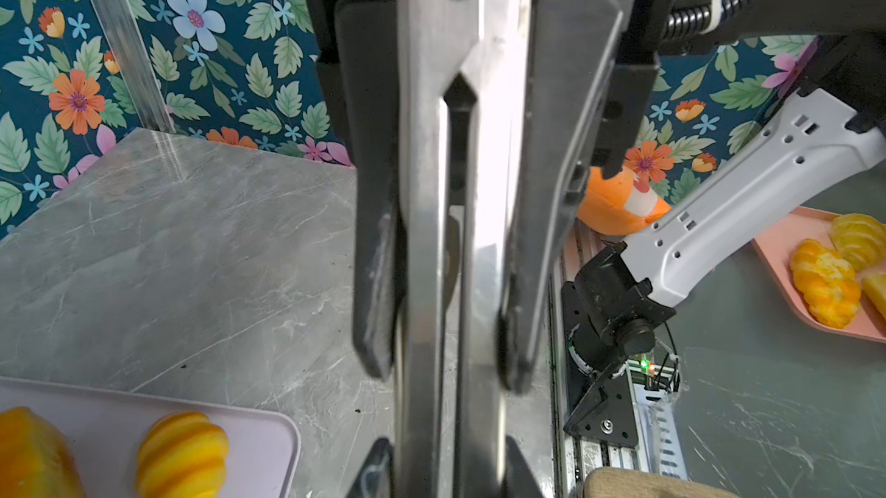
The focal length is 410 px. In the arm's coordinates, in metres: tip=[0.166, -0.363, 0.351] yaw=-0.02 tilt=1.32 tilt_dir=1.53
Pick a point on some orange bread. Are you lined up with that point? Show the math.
Orange bread: at (183, 449)
Spot straight below the gripper: (442, 462)
Error right in the image ≈ -0.193 m
Error up in the image ≈ 0.109 m
Image right, in the arm's axes = (cos(yaw), sin(yaw)) = (cos(-0.02), sin(-0.02)) = (1.000, -0.020)
Image up, in the arm's axes = (-sin(yaw), cos(yaw)) = (0.020, 1.000)
Move = error right × image right + error up × image up = -0.193 × (1.000, -0.020) + 0.109 × (0.020, 1.000) = (-0.191, 0.113) m
Target = tip + move = (0.166, -0.363) + (-0.191, 0.113) = (-0.025, -0.250) m
Distance to move = √((-0.191)² + 0.113²) = 0.222 m
Lined up (within 0.02 m)? 0.222 ≥ 0.02, so no
